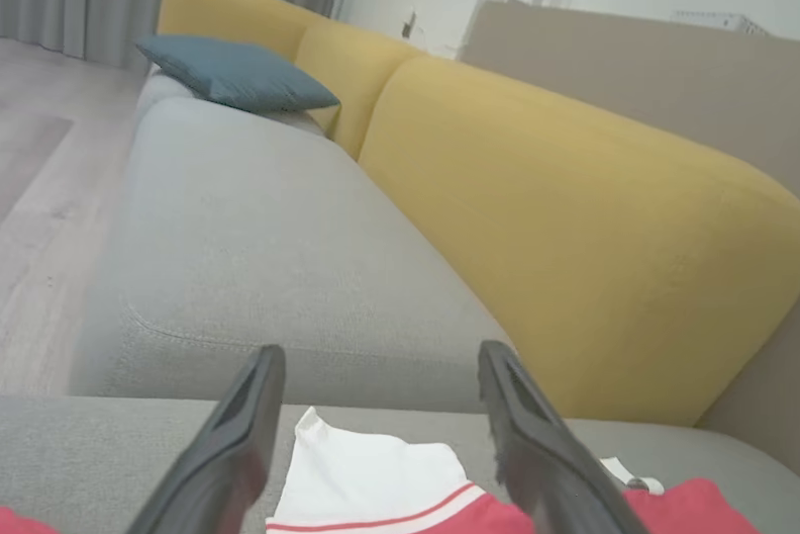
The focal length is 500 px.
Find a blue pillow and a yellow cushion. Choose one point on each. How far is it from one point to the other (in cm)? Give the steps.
Blue pillow: pixel (236, 75), depth: about 140.9 cm
Yellow cushion: pixel (626, 245), depth: about 64.2 cm
Offset in the image plane: about 94.7 cm
Depth offset = 140.9 - 64.2 = 76.7 cm
Straight-line distance = sqrt(offset in the image plane^2 + depth offset^2) = sqrt(94.7^2 + 76.7^2) = 121.9 cm
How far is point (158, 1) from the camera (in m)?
2.905
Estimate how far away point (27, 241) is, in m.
1.114
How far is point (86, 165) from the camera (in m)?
1.590
